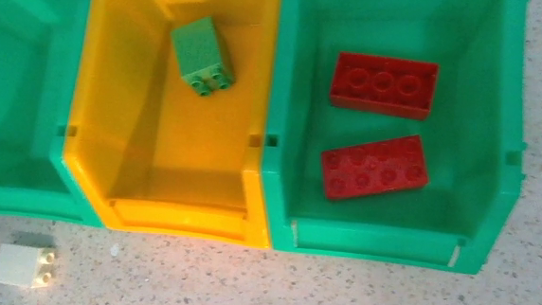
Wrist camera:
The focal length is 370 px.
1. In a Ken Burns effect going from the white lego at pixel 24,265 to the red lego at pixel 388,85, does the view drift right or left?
right
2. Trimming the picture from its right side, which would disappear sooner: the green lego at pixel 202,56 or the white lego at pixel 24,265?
the green lego
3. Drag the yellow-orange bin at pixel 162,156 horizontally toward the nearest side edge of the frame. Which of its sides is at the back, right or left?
right
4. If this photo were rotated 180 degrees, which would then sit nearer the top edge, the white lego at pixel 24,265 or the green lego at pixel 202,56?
the white lego
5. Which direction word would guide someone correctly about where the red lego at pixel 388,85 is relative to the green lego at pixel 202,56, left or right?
right
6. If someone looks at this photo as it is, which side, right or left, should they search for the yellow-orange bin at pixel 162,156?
left
